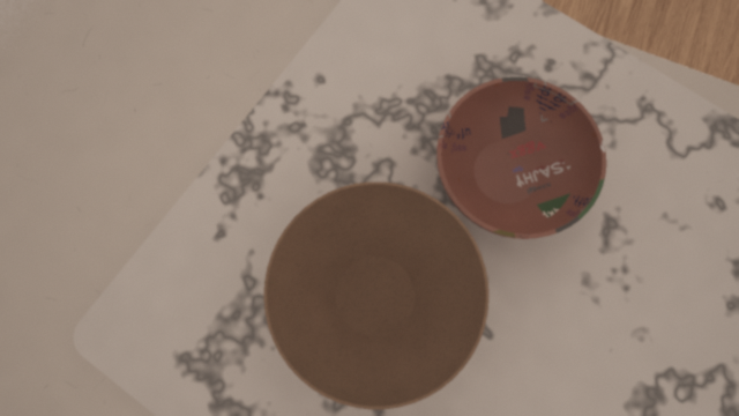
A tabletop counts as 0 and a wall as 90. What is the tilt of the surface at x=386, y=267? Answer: 0 deg.
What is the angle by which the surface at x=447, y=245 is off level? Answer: 61 deg.
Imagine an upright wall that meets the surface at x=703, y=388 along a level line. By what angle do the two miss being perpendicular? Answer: 0 deg.
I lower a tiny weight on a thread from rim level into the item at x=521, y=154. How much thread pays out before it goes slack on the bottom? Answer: 31 mm.
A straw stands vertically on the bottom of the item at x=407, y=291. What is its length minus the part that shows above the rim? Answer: 48 mm.
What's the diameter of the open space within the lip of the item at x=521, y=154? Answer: 84 mm.
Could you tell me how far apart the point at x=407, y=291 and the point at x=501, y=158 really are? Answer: 95 mm.
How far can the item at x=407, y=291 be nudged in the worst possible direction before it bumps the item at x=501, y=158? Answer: 12 mm.
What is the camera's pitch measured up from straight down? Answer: 13 deg.
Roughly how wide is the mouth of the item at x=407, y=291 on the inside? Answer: 101 mm.
